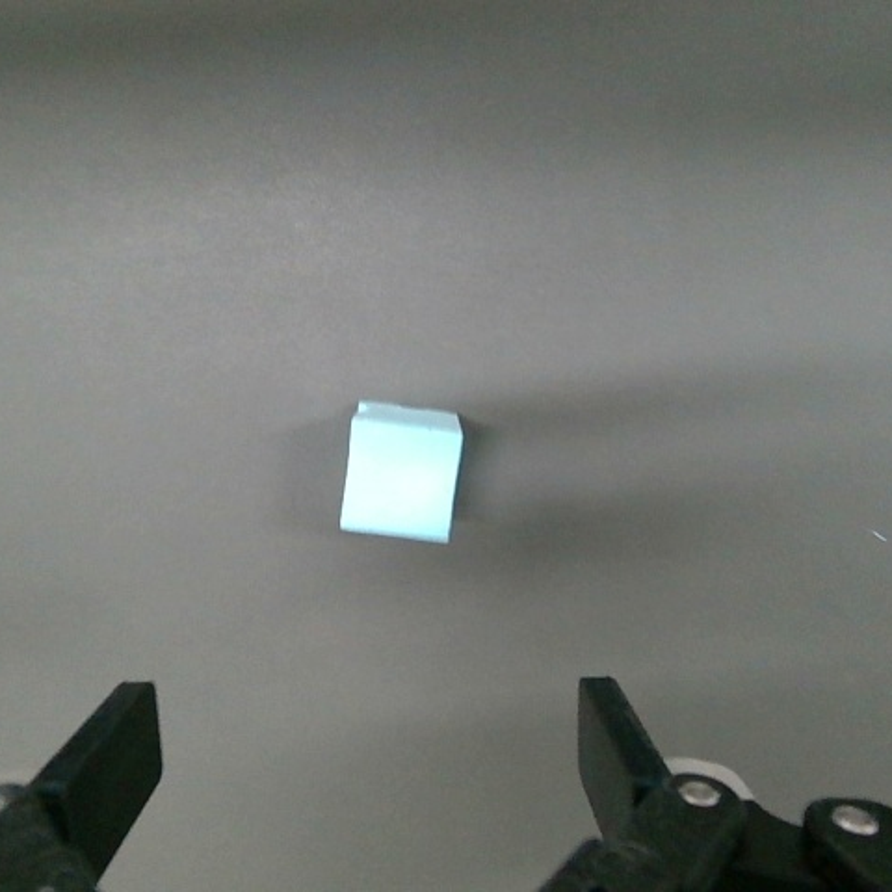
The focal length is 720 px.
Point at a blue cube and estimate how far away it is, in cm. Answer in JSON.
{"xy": [406, 474], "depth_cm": 36.7}
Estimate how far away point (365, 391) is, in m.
0.423
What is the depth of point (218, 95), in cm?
38.9
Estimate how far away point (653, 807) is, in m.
0.104
